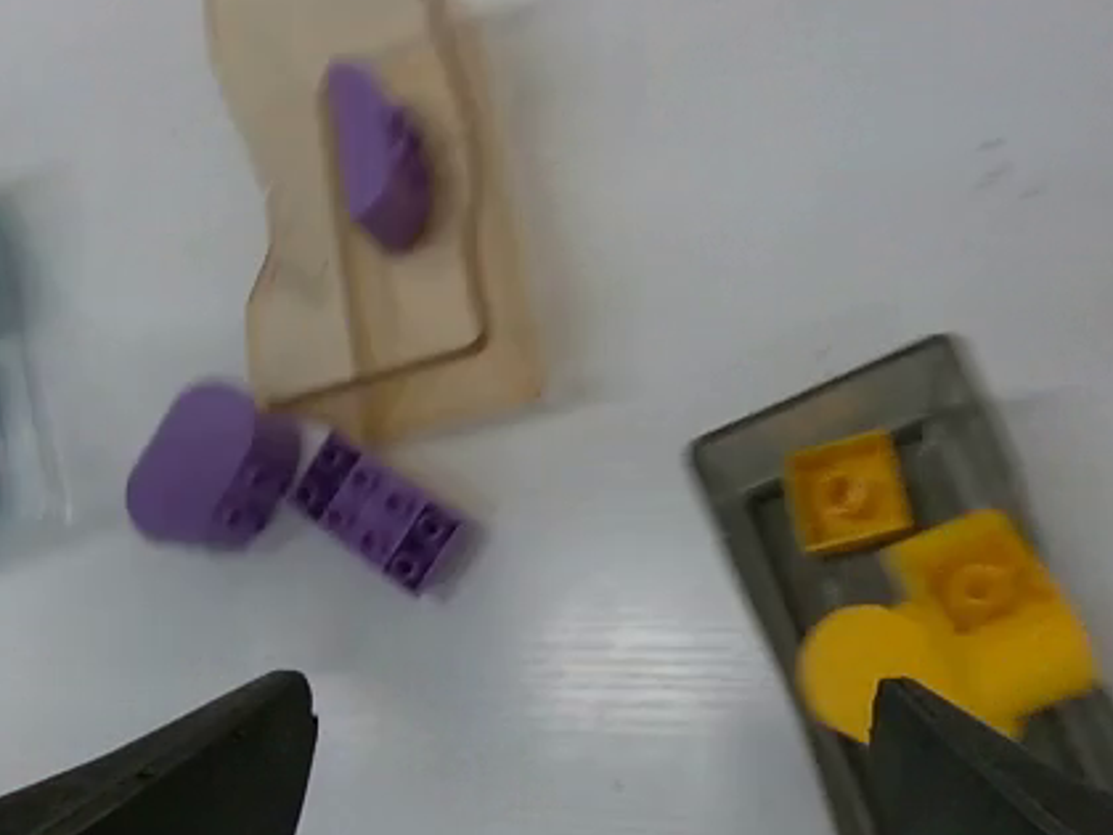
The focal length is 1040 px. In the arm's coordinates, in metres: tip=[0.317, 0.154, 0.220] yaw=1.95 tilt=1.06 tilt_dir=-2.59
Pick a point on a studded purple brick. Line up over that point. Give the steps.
Studded purple brick: at (367, 504)
Where the gripper would land: (788, 720)
Offset right in the image ≈ -0.141 m
Offset up in the image ≈ 0.073 m
Image right, in the arm's axes = (cos(yaw), sin(yaw)) = (cos(1.95), sin(1.95)) = (-0.370, 0.929)
Image up, in the arm's axes = (-sin(yaw), cos(yaw)) = (-0.929, -0.370)
Move = offset right × image right + offset up × image up = -0.141 × (-0.370, 0.929) + 0.073 × (-0.929, -0.370) = (-0.016, -0.158) m
Target = tip + move = (0.317, 0.154) + (-0.016, -0.158) = (0.301, -0.004) m
Length of the move = √((-0.016)² + (-0.158)²) = 0.159 m
Lined up already (within 0.02 m)? 0.159 ≥ 0.02, so no
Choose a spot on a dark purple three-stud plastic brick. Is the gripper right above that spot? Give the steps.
Dark purple three-stud plastic brick: at (208, 486)
Where the gripper would land: (788, 720)
Offset right in the image ≈ -0.197 m
Offset up in the image ≈ 0.079 m
Image right, in the arm's axes = (cos(yaw), sin(yaw)) = (cos(1.95), sin(1.95)) = (-0.370, 0.929)
Image up, in the arm's axes = (-sin(yaw), cos(yaw)) = (-0.929, -0.370)
Move = offset right × image right + offset up × image up = -0.197 × (-0.370, 0.929) + 0.079 × (-0.929, -0.370) = (-0.001, -0.212) m
Target = tip + move = (0.317, 0.154) + (-0.001, -0.212) = (0.316, -0.058) m
Length of the move = √((-0.001)² + (-0.212)²) = 0.212 m
Lined up (within 0.02 m)? 0.212 ≥ 0.02, so no
